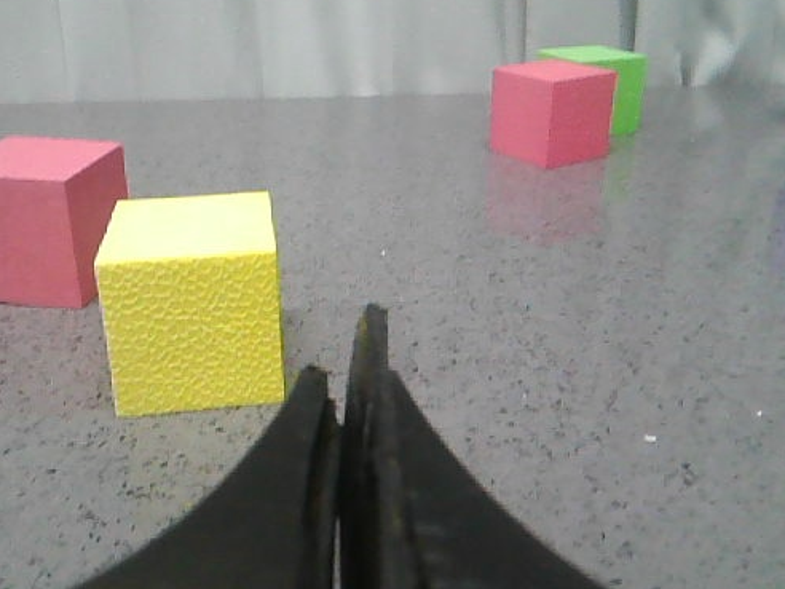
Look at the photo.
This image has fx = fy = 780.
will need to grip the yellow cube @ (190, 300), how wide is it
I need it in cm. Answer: 5.9 cm wide.
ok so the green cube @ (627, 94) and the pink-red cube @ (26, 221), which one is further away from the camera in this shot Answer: It's the green cube.
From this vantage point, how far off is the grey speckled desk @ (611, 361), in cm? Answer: Close to 31.0 cm.
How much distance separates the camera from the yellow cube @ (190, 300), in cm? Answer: Depth: 26.4 cm.
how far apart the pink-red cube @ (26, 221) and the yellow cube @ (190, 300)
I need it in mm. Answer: They're about 123 mm apart.
